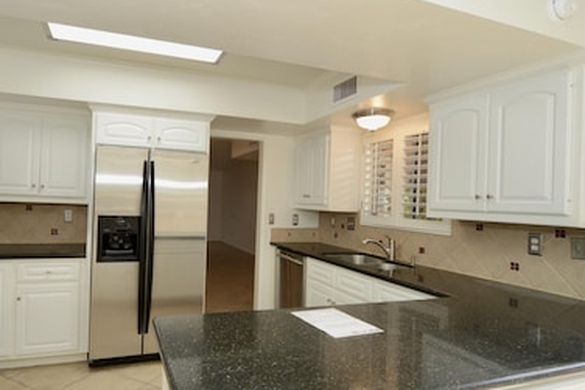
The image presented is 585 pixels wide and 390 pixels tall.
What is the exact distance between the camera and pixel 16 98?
2414mm

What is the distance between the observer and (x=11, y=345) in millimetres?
2303

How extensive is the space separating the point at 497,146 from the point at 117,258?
2656 millimetres

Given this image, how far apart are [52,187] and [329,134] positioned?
2.58m

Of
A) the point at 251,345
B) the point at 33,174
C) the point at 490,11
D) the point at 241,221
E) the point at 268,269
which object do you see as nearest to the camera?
the point at 251,345

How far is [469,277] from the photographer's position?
8.76 ft

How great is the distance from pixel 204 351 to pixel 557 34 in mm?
1972

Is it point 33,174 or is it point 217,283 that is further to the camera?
point 217,283

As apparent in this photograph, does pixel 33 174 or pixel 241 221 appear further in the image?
pixel 241 221

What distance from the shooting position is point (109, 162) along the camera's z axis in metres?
2.55

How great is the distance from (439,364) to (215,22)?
1.48 m

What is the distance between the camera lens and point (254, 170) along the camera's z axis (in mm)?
8930

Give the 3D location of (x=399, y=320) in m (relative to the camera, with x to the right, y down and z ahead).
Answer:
(0.39, 0.51, 1.52)

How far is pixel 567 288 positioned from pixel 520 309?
53 centimetres

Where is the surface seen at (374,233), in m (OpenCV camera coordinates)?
(0.68, 0.37, 3.48)

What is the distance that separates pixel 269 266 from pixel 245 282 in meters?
2.04

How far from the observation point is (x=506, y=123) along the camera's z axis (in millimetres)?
2198

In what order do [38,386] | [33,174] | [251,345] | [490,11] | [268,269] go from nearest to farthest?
[251,345] → [490,11] → [38,386] → [33,174] → [268,269]

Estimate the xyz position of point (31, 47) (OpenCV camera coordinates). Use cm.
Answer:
(-193, -109, 225)

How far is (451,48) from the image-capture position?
6.13 feet

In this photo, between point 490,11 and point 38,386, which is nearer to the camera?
point 490,11

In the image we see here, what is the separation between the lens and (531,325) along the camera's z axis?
1631 mm

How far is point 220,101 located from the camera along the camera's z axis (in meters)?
2.96
